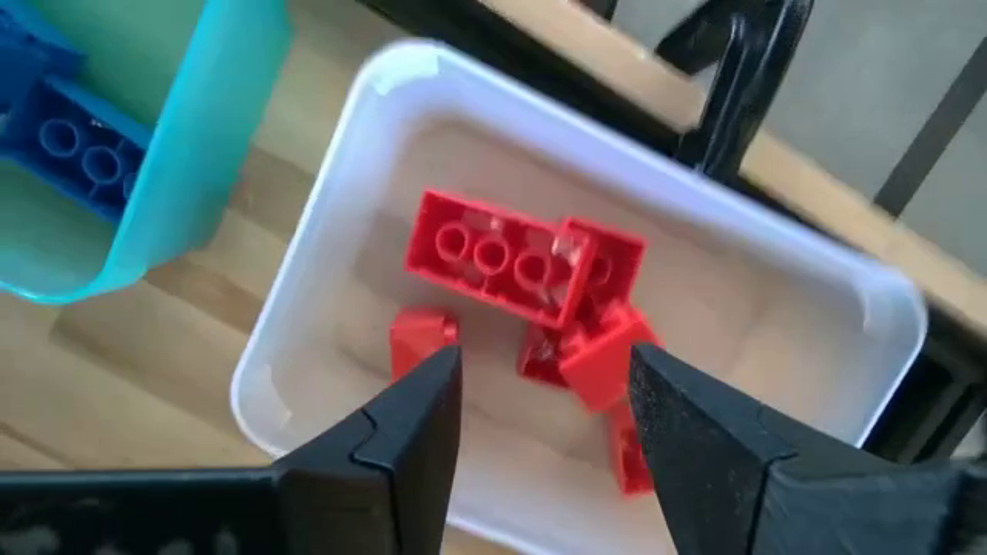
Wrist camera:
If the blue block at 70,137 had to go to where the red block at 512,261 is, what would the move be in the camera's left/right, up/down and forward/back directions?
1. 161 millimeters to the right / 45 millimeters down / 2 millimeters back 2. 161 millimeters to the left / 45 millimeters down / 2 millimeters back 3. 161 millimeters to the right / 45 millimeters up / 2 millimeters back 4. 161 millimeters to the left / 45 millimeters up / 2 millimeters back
1
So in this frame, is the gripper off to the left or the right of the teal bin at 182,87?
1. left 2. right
2
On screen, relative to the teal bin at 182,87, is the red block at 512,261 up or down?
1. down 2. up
1
